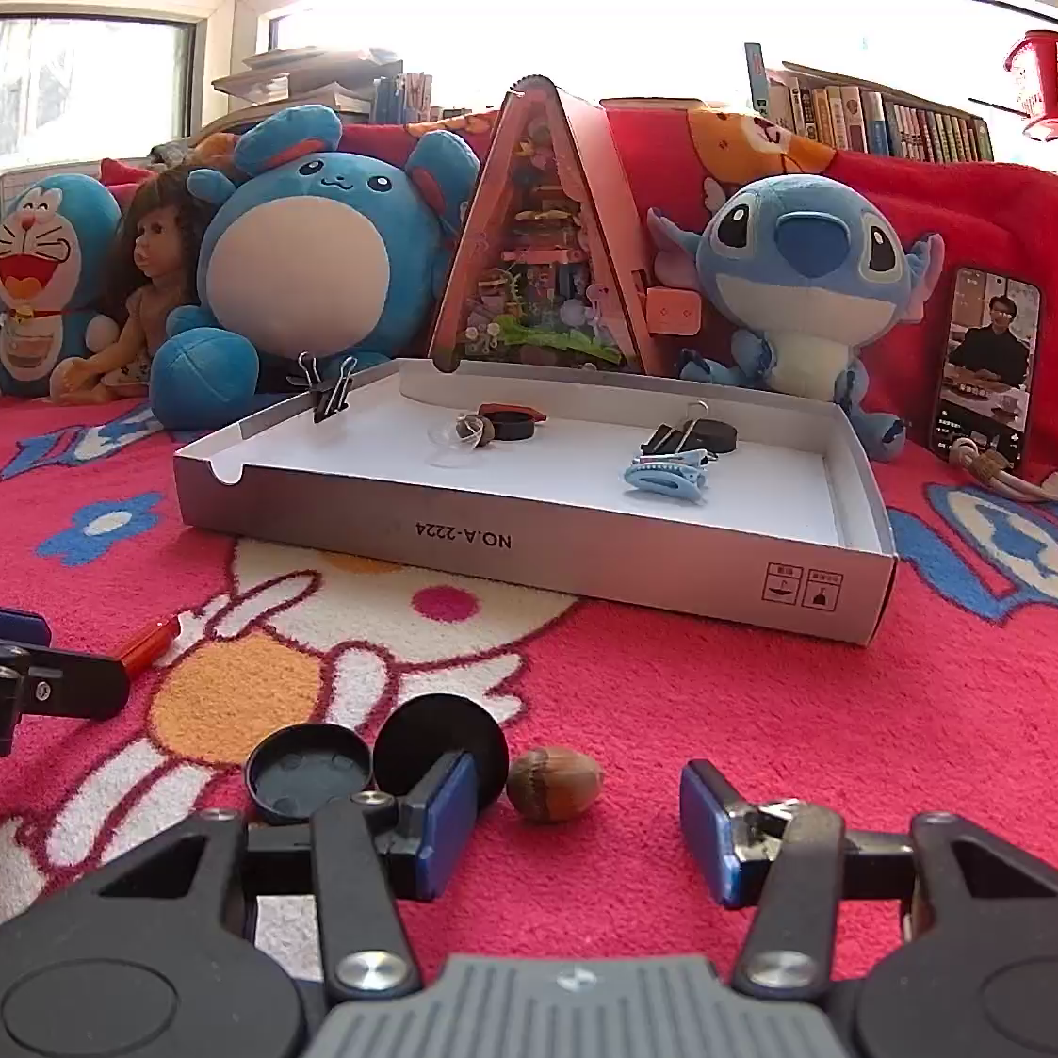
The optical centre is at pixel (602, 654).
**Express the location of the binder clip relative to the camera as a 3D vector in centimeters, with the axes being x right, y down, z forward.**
(-14.5, -12.4, 37.7)

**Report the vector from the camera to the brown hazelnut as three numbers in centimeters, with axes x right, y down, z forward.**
(-0.6, 4.2, 16.1)

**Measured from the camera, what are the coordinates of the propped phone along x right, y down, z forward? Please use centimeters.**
(30.8, -17.9, 44.1)

